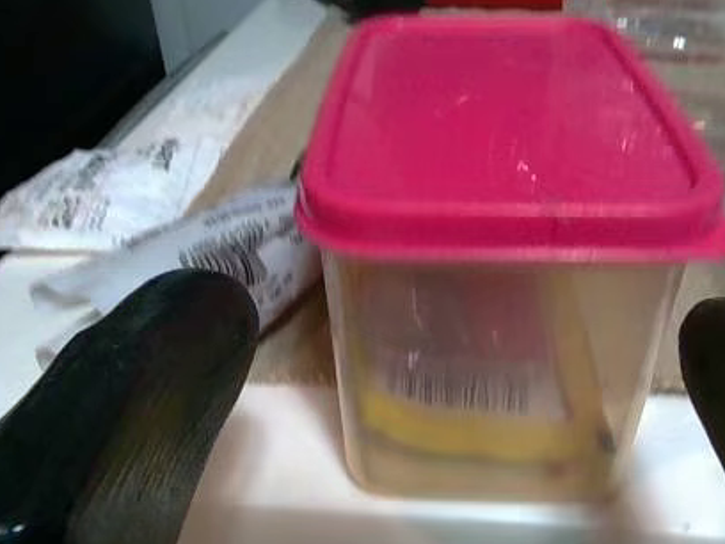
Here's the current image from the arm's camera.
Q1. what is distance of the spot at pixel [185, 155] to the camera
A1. 27.7 cm

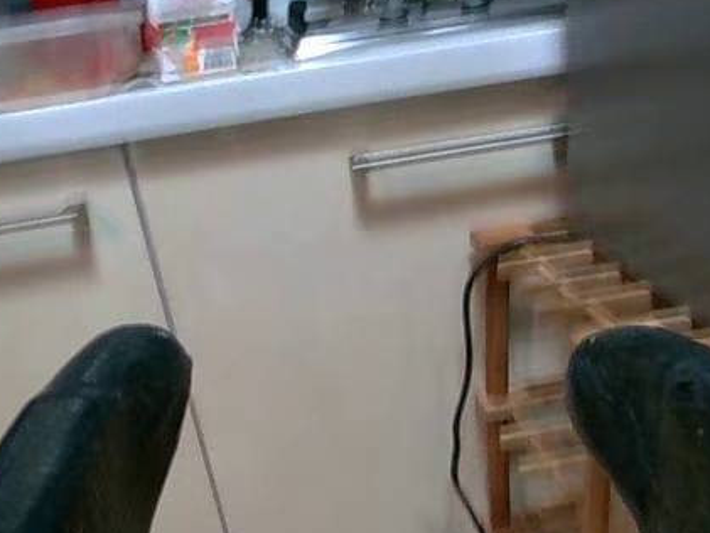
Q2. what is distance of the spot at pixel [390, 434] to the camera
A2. 71.7 cm

